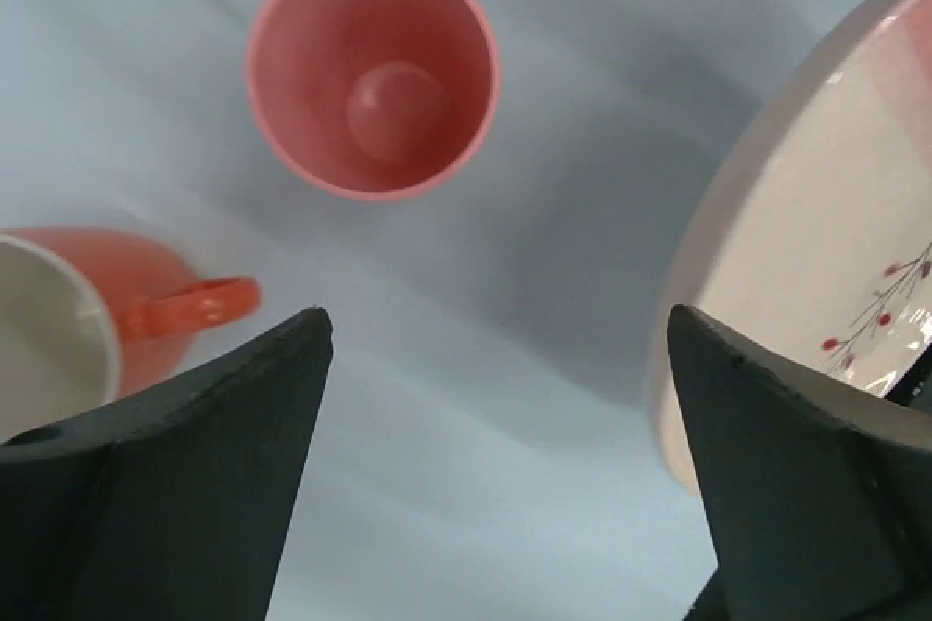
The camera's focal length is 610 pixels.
(1) To place a caption next to the pink cup seen at (372, 63) outside the gap between the pink cup seen at (372, 63) and the gripper, should it sit to the right or left of the pink cup seen at (372, 63)?
Solution: Left
(2) Is there more horizontal room between the orange mug seen at (102, 308) and the left edge of the photo than between it and the right edge?
Solution: No
(3) If the picture were flipped upside down, would the pink cup seen at (372, 63) be above the orange mug seen at (102, 308)?
Solution: No
(4) Is a rightward move in the image the correct choice for getting from the pink cup seen at (372, 63) to the orange mug seen at (102, 308)?
Solution: No
(5) Would the orange mug seen at (102, 308) have a bigger row number than the pink cup seen at (372, 63) in an image array where row 0 is the top?
Solution: Yes
